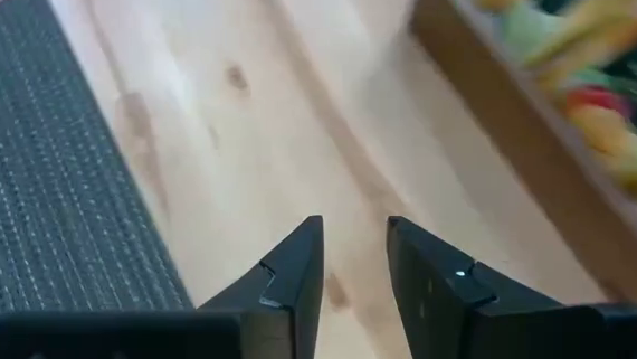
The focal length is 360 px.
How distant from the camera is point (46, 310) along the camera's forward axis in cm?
19.9

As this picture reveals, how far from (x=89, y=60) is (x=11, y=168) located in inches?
3.19

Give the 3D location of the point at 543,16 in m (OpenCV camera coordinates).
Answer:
(0.113, -0.082, 0.176)

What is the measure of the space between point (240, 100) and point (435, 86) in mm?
123

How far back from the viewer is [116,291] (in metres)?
0.20

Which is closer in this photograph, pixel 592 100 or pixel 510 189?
pixel 592 100

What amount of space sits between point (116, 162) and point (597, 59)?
0.26 meters

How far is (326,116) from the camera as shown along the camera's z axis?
0.22 meters

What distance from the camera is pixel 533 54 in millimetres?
181

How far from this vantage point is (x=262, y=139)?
22.2 cm

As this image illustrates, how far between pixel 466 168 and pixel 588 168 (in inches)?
2.40

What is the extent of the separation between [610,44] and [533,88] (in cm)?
3.5

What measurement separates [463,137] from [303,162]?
98 millimetres

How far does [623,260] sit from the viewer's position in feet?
0.56

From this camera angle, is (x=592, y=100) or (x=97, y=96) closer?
(x=592, y=100)

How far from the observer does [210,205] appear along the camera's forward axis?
212 mm

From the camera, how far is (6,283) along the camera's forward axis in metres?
0.20

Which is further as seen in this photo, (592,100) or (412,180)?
(412,180)

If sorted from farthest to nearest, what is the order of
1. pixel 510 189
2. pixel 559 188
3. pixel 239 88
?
1. pixel 239 88
2. pixel 510 189
3. pixel 559 188

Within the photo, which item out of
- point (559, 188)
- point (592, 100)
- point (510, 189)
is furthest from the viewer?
point (510, 189)

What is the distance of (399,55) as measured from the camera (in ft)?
0.77

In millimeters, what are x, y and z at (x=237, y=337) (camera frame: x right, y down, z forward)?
(-7, 14, 34)

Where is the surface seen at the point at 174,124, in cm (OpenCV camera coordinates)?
(-8.8, -3.4, 22.6)
